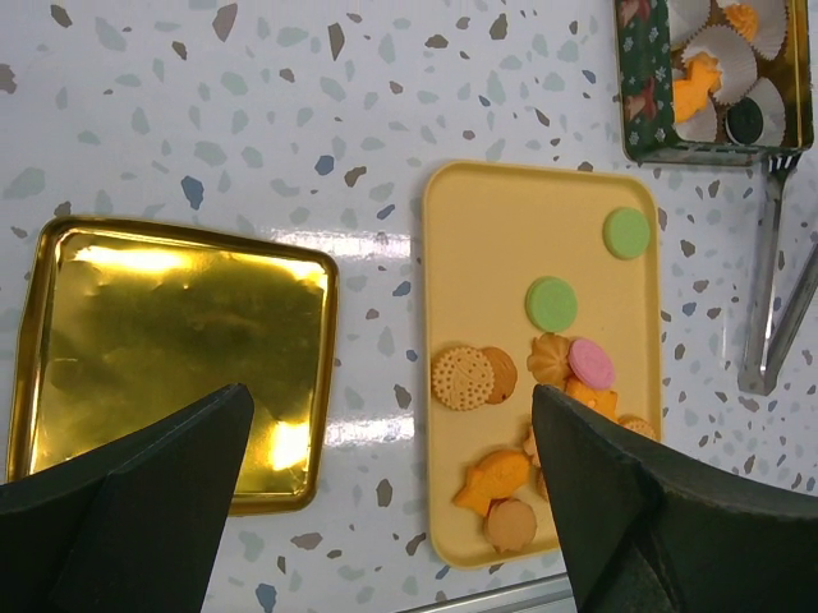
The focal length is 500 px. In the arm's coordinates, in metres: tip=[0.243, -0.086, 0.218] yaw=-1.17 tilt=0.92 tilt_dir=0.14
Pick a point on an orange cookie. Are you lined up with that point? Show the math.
Orange cookie: at (501, 363)
Spot straight below the gripper: (305, 355)
Error right in the image: about 0.147 m
Error up in the image: about -0.008 m
Image right, in the arm's axes = (cos(yaw), sin(yaw)) = (cos(-1.17), sin(-1.17)) = (0.390, -0.921)
Image up, in the arm's axes = (-sin(yaw), cos(yaw)) = (0.921, 0.390)
Move = error right * image right + error up * image up = 0.147 * (0.390, -0.921) + (-0.008) * (0.921, 0.390) = (0.050, -0.139) m
Target = tip + move = (0.243, -0.086) + (0.050, -0.139) = (0.293, -0.225) m
Distance to move = sqrt(0.050^2 + (-0.139)^2) = 0.148 m
Lined up (within 0.02 m)? 0.148 >= 0.02, so no
